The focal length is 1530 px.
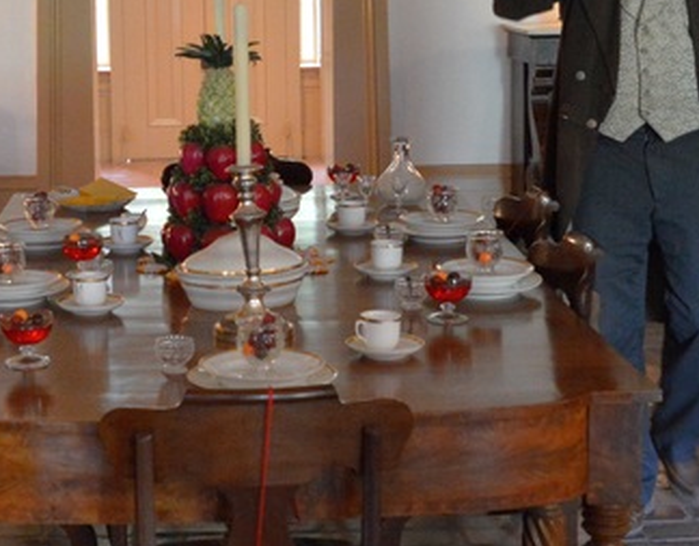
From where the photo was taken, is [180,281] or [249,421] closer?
[249,421]

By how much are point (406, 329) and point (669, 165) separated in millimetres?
1171

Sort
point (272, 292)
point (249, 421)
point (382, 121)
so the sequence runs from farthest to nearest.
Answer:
point (382, 121)
point (272, 292)
point (249, 421)

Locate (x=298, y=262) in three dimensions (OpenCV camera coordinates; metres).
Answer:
(-0.10, -0.02, 3.08)

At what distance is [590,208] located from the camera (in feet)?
12.6

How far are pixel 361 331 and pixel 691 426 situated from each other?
159 centimetres

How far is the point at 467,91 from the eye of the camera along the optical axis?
7.74 meters

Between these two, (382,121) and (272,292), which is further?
(382,121)

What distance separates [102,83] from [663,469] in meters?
7.09

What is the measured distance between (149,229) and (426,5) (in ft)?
13.0

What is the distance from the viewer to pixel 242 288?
281 centimetres

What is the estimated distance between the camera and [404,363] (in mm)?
2652

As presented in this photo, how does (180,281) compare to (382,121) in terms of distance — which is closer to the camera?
(180,281)

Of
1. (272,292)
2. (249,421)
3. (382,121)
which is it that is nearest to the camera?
(249,421)

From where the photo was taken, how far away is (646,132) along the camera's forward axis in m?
3.78

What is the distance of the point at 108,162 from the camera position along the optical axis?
1075cm

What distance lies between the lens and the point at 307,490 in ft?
7.87

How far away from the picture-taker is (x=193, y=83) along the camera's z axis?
1078cm

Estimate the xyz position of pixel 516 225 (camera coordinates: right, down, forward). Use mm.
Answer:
(429, -124, 3948)

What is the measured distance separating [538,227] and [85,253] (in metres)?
1.22

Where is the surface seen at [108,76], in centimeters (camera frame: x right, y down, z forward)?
(-169, -137, 1062)

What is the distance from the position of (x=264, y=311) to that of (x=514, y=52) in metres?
5.16

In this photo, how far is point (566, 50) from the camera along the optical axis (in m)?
3.83
